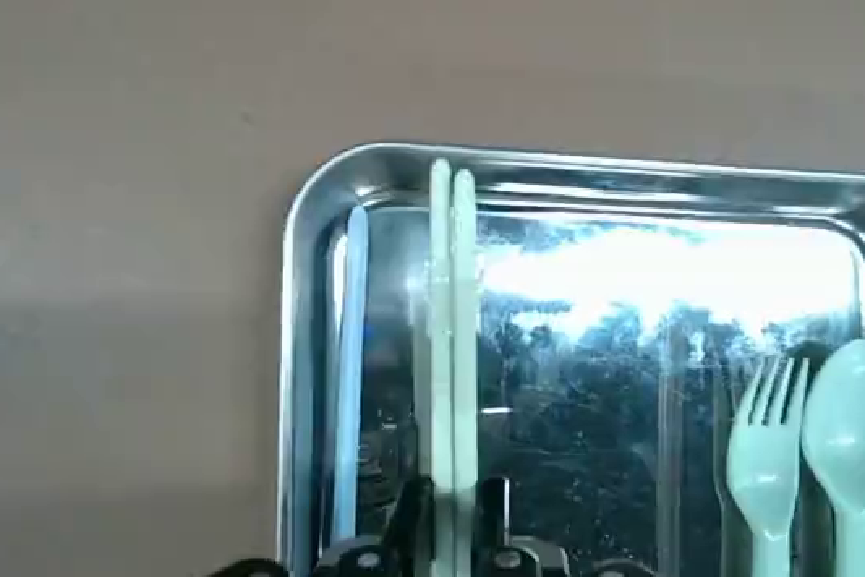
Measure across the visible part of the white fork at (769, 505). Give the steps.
Real size ~ 2.0 cm
Endpoints: (735, 504), (795, 507)
Size in pixels = sqrt((795 - 735)**2 + (507 - 504)**2) = 60 px
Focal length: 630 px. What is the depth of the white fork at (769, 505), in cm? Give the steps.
Depth = focal length * real size / size in pixels = 630 * 2.0 / 60 = 21.0 cm
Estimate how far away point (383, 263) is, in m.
0.188
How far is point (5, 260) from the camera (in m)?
0.174
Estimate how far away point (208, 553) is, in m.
0.181
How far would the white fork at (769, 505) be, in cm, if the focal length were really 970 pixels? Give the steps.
Depth = focal length * real size / size in pixels = 970 * 2.0 / 60 = 32.3 cm
